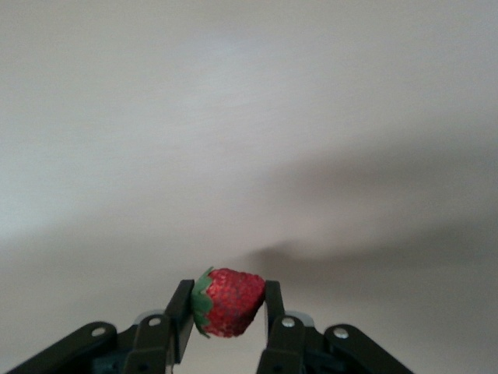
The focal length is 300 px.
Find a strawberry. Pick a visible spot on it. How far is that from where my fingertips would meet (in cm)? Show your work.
Where the fingertips would meet: pixel (231, 298), depth ~ 16.4 cm
Strawberry: pixel (227, 301), depth ~ 13.2 cm
Ahead = object depth - fingertip depth = 13.2 - 16.4 = -3.2 cm
Right of the fingertips ~ 0.1 cm
Down from the fingertips ~ -1.0 cm
Total distance = sqrt(ahead**2 + right**2 + down**2) = sqrt((-3.2)**2 + 0.1**2 + (-1.0)**2) = 3.4 cm
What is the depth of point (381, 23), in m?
0.170
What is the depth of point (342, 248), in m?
0.194
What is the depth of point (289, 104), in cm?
18.9
